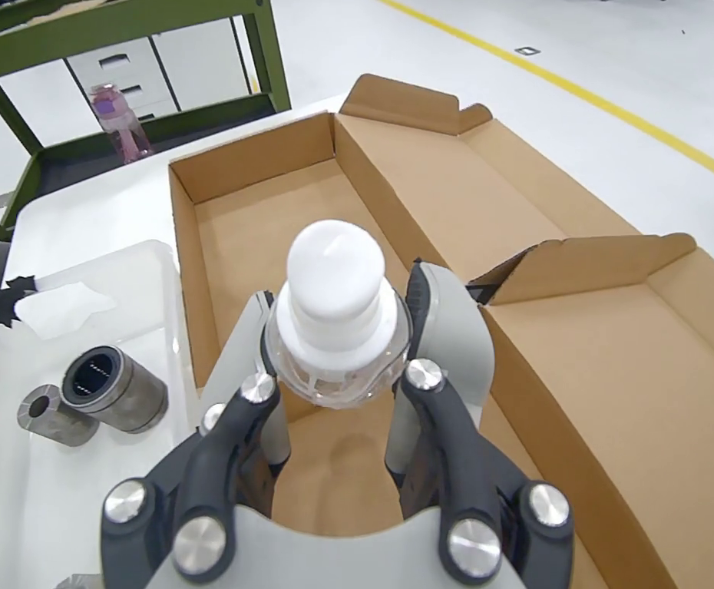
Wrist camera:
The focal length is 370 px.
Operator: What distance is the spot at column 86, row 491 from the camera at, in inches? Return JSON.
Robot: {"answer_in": 11.4}
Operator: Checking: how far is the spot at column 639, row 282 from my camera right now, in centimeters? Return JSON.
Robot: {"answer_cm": 34.4}
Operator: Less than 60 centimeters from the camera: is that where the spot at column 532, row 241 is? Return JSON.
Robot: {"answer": true}
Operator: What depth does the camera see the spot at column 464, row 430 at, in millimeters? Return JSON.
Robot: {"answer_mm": 78}
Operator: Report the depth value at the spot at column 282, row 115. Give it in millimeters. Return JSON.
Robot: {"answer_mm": 600}
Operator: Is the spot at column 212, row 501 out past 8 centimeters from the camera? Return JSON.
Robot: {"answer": false}
